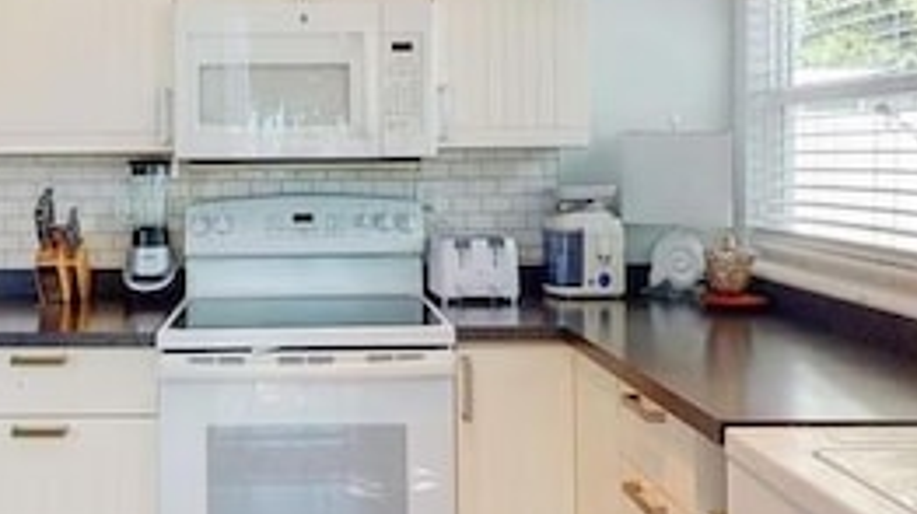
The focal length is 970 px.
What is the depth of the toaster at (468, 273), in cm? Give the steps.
Edges: (428, 269), (519, 269)
True span: about 24.5 cm
Apparent span = 519 - 428 = 91 px
Depth = focal length * true span / apparent span = 970 * 24.5 / 91 = 261.2 cm
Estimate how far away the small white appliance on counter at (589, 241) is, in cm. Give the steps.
Edges: (585, 185), (585, 298)
True span: about 31.4 cm
Apparent span = 298 - 185 = 113 px
Depth = focal length * true span / apparent span = 970 * 31.4 / 113 = 269.5 cm
